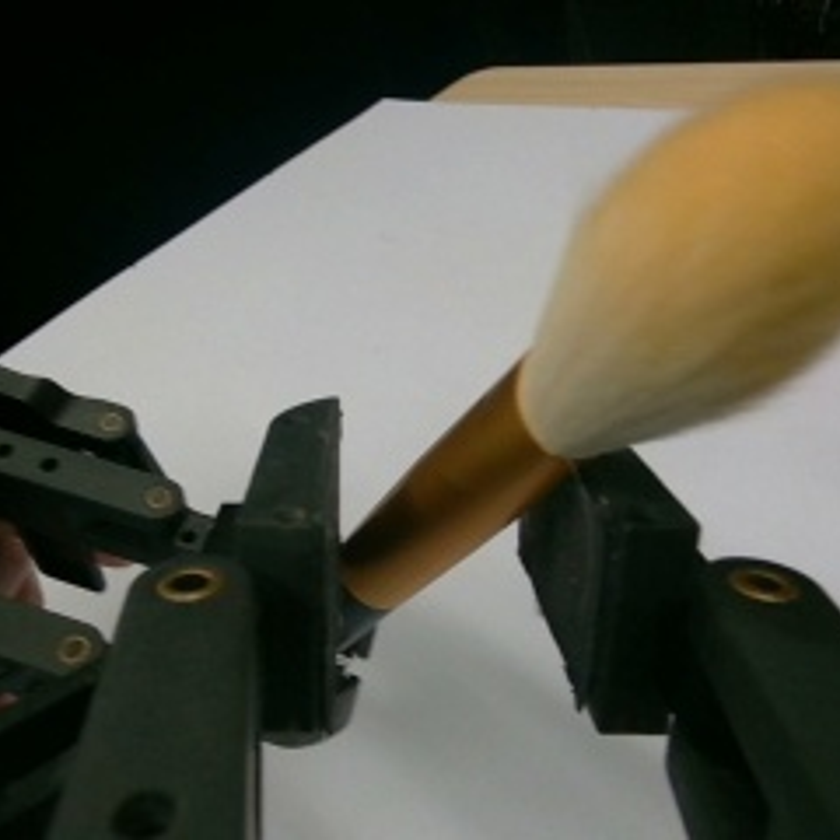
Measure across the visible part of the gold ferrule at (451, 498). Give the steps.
True size: about 1.2 cm
Endpoints: (419, 464), (488, 538)
Size in pixels = sqrt((488 - 419)^2 + (538 - 464)^2) = 101 px
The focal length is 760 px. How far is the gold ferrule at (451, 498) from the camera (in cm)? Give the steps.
Depth = focal length * true size / size in pixels = 760 * 1.2 / 101 = 9.0 cm
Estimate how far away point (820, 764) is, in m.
0.051
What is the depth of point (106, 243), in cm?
116.5
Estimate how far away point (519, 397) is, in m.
0.079
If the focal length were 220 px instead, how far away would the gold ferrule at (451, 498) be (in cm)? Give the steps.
Depth = focal length * true size / size in pixels = 220 * 1.2 / 101 = 2.6 cm
